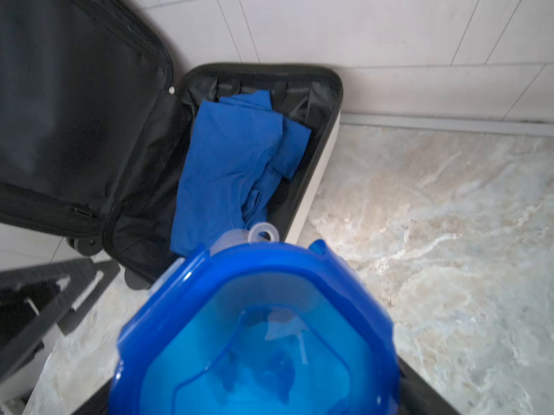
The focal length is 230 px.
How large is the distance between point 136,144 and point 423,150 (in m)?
0.502

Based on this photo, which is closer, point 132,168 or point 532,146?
point 532,146

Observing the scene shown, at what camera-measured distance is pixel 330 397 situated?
76 millimetres

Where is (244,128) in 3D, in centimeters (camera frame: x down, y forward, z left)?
(-12.5, 40.7, 5.9)

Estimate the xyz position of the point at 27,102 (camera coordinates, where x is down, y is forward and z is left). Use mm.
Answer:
(-152, 342, 386)

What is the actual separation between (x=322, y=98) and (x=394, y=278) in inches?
11.01

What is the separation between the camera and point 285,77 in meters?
0.401

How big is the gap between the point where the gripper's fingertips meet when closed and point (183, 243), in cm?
32.4

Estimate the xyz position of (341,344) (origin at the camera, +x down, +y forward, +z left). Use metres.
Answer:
(0.041, 0.073, -0.020)

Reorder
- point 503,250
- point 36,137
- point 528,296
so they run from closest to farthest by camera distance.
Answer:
point 528,296 < point 503,250 < point 36,137

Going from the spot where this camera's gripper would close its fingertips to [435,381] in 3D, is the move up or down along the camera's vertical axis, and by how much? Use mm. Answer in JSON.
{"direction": "down", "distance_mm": 145}

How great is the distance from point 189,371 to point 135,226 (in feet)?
1.405

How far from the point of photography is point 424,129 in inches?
16.15

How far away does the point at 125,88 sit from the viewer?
42.1 centimetres

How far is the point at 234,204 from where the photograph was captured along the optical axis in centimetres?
36.9

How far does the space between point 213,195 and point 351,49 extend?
296 mm

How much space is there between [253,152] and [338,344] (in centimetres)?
34.3

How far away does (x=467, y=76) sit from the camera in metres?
0.361

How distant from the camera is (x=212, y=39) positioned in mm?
427

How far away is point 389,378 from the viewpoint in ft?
0.226

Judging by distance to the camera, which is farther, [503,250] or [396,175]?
[396,175]

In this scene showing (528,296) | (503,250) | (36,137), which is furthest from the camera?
(36,137)

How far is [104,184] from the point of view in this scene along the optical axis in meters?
0.419

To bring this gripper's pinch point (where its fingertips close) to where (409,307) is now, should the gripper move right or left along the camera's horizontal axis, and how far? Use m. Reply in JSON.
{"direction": "right", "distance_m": 0.187}

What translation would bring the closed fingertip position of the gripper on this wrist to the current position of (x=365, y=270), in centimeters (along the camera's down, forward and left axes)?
(3.3, 26.6, -13.9)

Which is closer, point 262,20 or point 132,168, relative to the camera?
point 262,20

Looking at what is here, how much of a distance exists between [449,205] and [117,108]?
570mm
